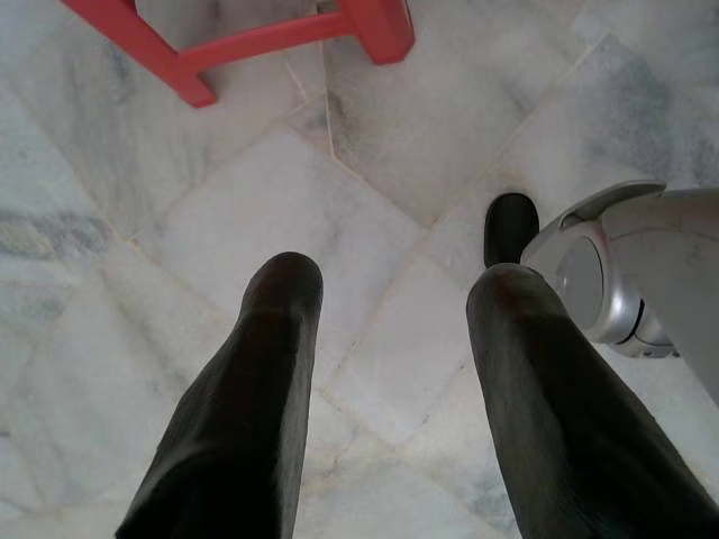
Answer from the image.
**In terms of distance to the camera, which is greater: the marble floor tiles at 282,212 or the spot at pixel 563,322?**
The marble floor tiles at 282,212.

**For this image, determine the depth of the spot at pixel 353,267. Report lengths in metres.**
0.654m.

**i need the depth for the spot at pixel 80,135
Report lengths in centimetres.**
69.4cm.

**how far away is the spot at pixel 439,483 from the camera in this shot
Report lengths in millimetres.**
671mm.

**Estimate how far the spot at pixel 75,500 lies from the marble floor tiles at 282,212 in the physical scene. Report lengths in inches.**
24.9in.

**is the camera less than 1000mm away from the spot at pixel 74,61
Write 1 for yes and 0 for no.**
1

